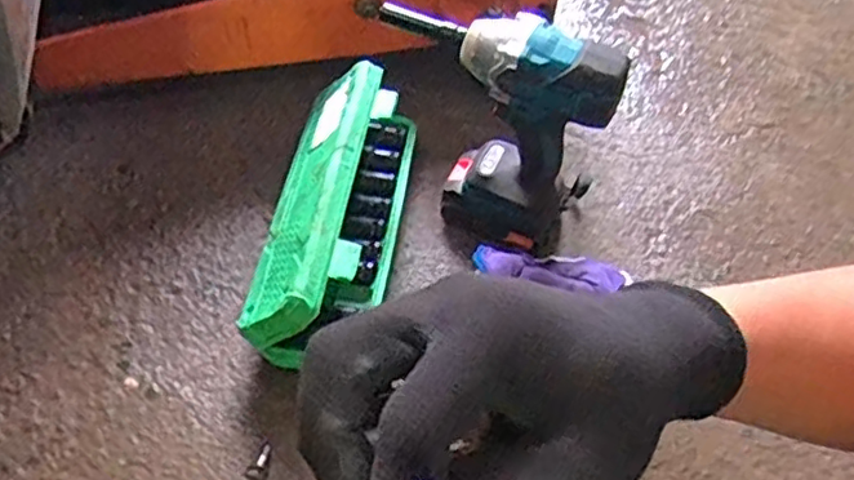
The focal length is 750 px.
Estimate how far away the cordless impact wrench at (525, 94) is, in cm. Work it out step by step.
Opposite edges: (381, 4), (542, 248)
Actual size parallel to the image plane: about 26.0 cm
Size in pixels = sqrt((542 - 381)^2 + (248 - 4)^2) = 292 px
Distance from the camera = focal length * actual size / size in pixels = 750 * 26.0 / 292 = 66.8 cm
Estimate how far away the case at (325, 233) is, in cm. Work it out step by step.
Opposite edges: (382, 66), (280, 368)
Actual size parallel to the image plane: about 29.3 cm
Size in pixels = sqrt((382 - 280)^2 + (368 - 66)^2) = 319 px
Distance from the camera = focal length * actual size / size in pixels = 750 * 29.3 / 319 = 68.9 cm
